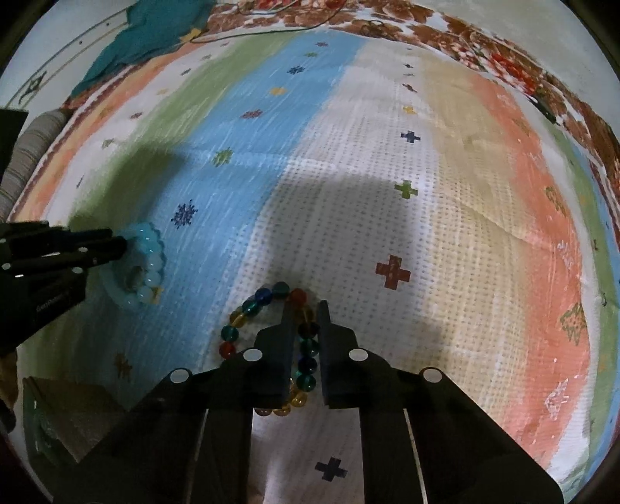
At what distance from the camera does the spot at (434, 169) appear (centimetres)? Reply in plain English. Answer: The depth of the spot at (434, 169) is 15.4 centimetres.
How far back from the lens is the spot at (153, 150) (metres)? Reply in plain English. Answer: Measured from the camera, the spot at (153, 150) is 0.181 metres away.
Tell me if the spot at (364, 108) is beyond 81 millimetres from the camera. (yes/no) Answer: Yes
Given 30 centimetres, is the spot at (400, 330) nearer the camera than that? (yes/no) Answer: Yes
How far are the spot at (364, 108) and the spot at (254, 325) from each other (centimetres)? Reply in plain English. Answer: The spot at (364, 108) and the spot at (254, 325) are 20.0 centimetres apart.
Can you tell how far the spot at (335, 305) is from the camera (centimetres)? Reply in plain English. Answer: The distance from the camera to the spot at (335, 305) is 11.9 centimetres.
